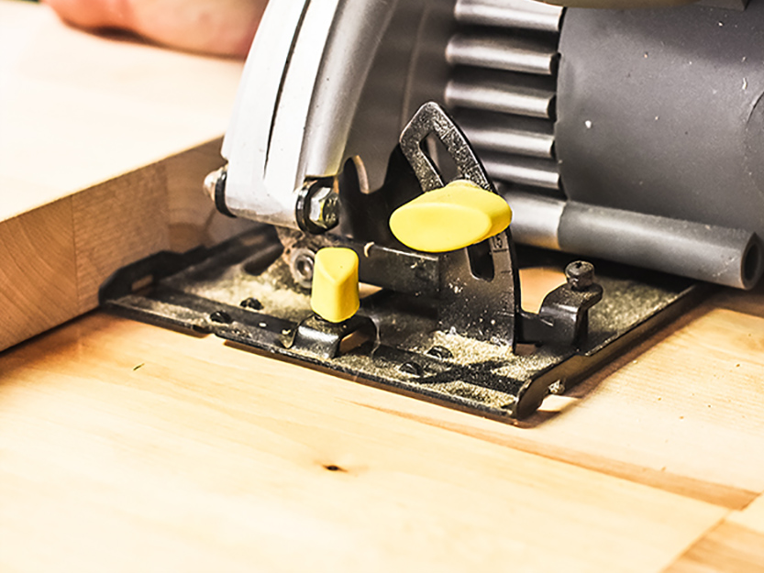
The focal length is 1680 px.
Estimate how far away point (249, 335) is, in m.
0.613
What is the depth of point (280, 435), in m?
0.557
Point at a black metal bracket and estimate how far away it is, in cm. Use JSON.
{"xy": [412, 305], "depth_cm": 63.9}
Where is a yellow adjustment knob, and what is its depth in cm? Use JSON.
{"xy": [450, 217], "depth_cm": 56.2}
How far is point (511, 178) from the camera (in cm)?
66.3
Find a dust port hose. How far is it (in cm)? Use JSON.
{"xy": [638, 240], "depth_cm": 64.2}
